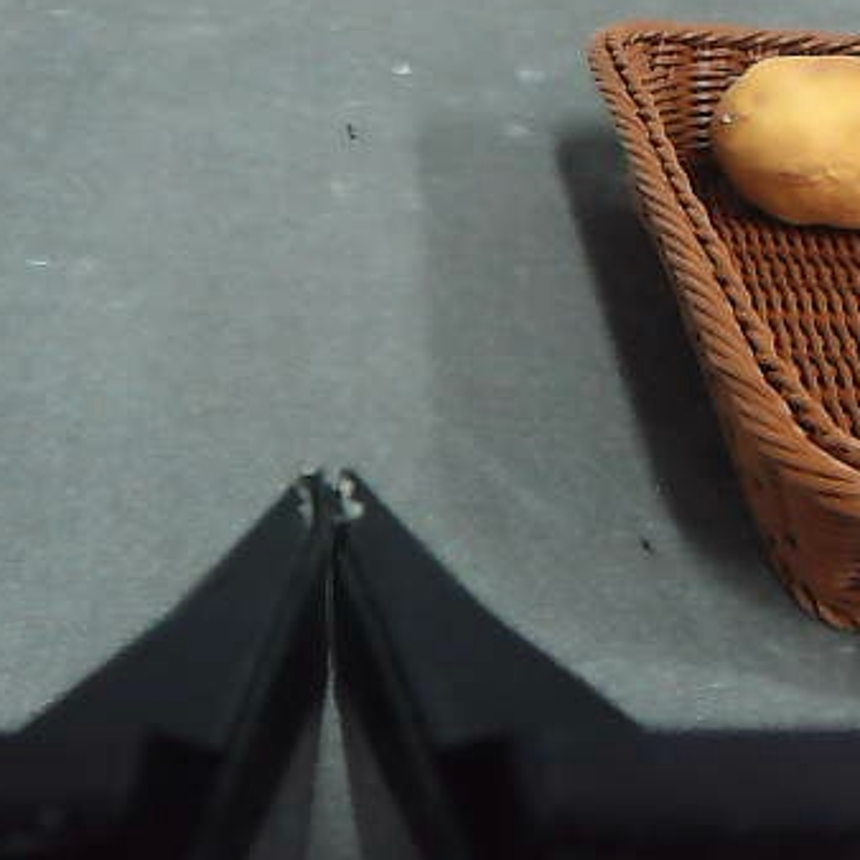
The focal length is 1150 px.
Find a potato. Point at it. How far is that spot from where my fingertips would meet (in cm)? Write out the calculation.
Where the fingertips would meet: pixel (328, 509), depth ~ 13.3 cm
Potato: pixel (838, 141), depth ~ 39.6 cm
Ahead = object depth - fingertip depth = 39.6 - 13.3 = 26.3 cm
Right of the fingertips ~ 17.4 cm
Down from the fingertips ~ -7.3 cm
Distance = sqrt(ahead**2 + right**2 + down**2) = sqrt(26.3**2 + 17.4**2 + (-7.3)**2) = 32.4 cm
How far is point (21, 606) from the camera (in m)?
0.265
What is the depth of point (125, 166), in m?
0.452
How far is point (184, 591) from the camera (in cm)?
27.2
